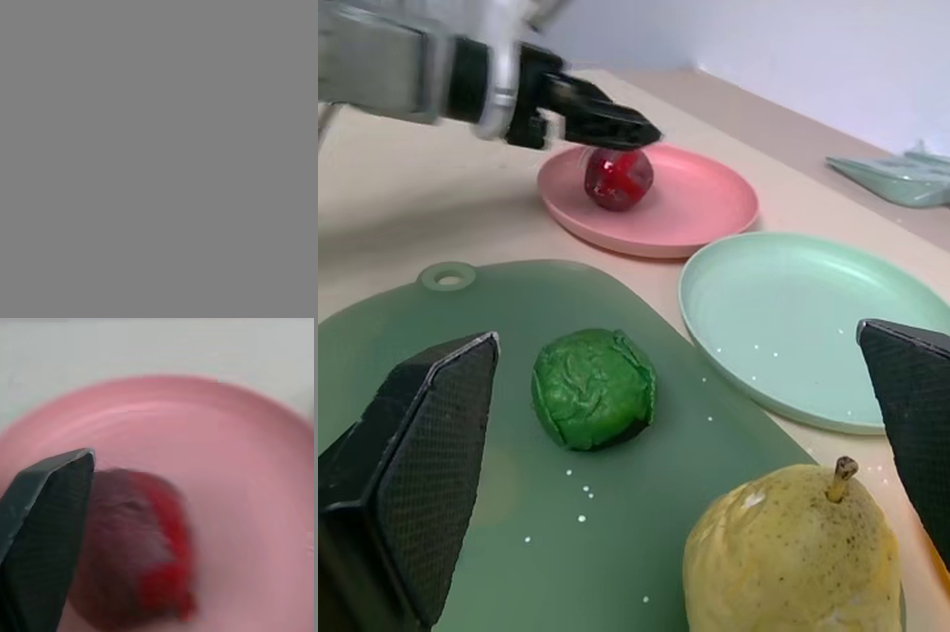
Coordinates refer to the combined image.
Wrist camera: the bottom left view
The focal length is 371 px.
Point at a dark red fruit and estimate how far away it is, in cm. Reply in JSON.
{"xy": [137, 550], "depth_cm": 12.4}
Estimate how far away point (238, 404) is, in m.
0.228
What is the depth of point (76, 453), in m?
0.093
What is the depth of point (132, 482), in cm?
13.6
